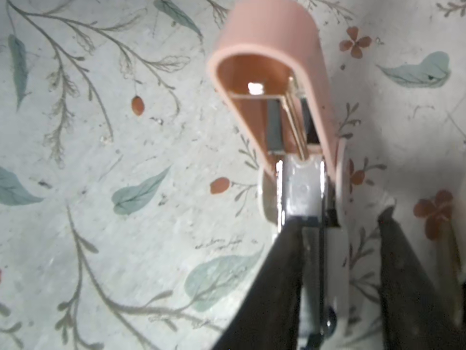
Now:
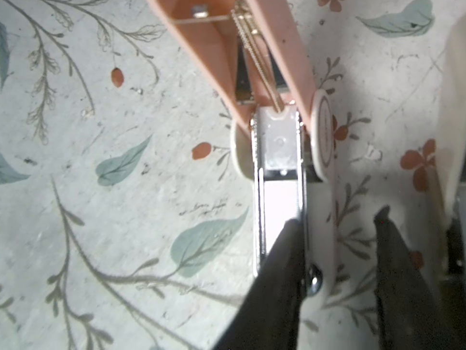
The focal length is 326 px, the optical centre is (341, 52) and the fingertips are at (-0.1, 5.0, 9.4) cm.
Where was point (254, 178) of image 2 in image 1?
[277, 222]
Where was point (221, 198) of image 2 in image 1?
[238, 234]
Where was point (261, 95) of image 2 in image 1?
[288, 143]
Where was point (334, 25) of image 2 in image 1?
[354, 71]
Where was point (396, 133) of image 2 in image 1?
[410, 181]
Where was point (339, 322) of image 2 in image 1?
out of view
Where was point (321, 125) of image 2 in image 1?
[344, 176]
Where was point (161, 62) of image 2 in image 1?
[182, 94]
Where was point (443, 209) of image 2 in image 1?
[460, 267]
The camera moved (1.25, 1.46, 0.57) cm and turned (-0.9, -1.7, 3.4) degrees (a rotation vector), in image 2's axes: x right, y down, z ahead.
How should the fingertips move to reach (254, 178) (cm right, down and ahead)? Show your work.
In image 1: (277, 222)
Lens distortion: small
Without the rotation = (277, 222) rotated by (0.9, 1.7, -3.4) degrees = (297, 218)
Shift in x = 297 - 254 = 43 px
Pixels from centre = 297 - 341 = -44 px
Depth = (focal length * move right - pixels from centre * move ahead) / shift = (326 * 1.25 - (-44) * 0.57) / 43 = (407.5 - (-25.08)) / 43 = 432.58 / 43 = 10.1 cm
Right of the camera ≈ -2.7 cm
Down from the camera ≈ 3.7 cm
Offset = (right, down, depth) - fingertips = (-2.7, 3.7, 10.1) - (-0.1, 5.0, 9.4) = (-2.6, -1.3, 0.7) cm
Would closing now pinch that exact spot? maybe
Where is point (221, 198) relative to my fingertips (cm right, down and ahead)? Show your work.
In image 1: (238, 234)
Lens distortion: small
Without the rotation = (238, 234) rotated by (0.9, 1.7, -3.4) degrees = (260, 231)
Shift in x = 260 - 221 = 39 px
Pixels from centre = 260 - 341 = -81 px
Depth = (focal length * move right - pixels from centre * move ahead) / shift = (326 * 1.25 - (-81) * 0.57) / 39 = (407.5 - (-46.17)) / 39 = 453.67 / 39 = 11.6 cm
Right of the camera ≈ -4.3 cm
Down from the camera ≈ 4.9 cm
Offset = (right, down, depth) - fingertips = (-4.3, 4.9, 11.6) - (-0.1, 5.0, 9.4) = (-4.2, -0.1, 2.2) cm
Would closing now pinch that exact spot? no
